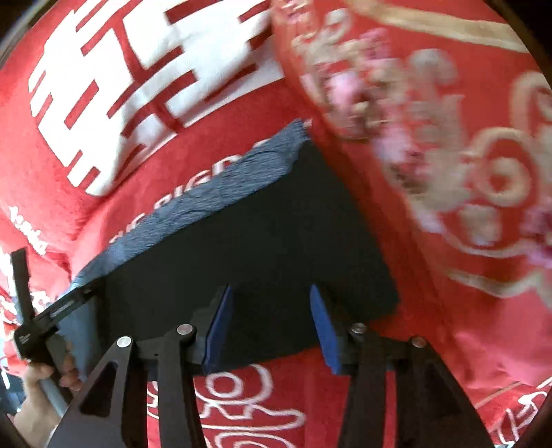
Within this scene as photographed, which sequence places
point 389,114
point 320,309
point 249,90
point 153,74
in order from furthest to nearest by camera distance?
point 249,90 > point 153,74 > point 320,309 > point 389,114

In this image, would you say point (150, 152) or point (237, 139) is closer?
point (237, 139)

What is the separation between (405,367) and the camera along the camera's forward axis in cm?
5.6

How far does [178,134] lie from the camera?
246 mm

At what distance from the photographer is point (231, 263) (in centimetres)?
14.9

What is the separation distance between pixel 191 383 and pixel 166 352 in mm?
15

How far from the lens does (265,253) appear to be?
0.467ft

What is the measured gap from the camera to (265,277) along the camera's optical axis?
13.8 centimetres

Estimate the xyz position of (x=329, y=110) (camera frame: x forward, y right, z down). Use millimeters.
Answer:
(112, 36, -77)

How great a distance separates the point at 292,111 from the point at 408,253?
0.556 ft

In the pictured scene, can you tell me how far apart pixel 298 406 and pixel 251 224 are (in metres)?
0.136

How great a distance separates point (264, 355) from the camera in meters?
0.125

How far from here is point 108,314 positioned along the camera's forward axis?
0.193 m

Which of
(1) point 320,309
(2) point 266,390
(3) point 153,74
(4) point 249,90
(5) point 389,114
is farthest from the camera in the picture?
(4) point 249,90

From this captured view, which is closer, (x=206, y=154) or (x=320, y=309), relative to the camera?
(x=320, y=309)

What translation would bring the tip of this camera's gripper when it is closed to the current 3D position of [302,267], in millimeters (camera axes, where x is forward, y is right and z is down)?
(1, 18, -15)

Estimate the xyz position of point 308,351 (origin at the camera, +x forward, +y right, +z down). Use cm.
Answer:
(11.9, 2.3, 7.5)

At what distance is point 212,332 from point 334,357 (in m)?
0.049

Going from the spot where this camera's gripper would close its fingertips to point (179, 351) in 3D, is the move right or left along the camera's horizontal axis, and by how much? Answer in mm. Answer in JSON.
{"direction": "left", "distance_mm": 34}

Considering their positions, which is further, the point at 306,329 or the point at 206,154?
the point at 206,154

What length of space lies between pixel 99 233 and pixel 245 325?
31.8 cm

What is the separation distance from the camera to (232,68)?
0.600 feet

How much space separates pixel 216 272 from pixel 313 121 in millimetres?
156

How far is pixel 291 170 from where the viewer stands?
5.91 inches

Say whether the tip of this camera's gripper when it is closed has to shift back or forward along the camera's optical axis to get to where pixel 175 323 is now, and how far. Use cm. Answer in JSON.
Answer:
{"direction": "forward", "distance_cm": 2.5}

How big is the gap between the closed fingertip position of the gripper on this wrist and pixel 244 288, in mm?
22

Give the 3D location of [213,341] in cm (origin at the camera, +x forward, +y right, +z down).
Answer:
(7.4, -2.3, 4.3)
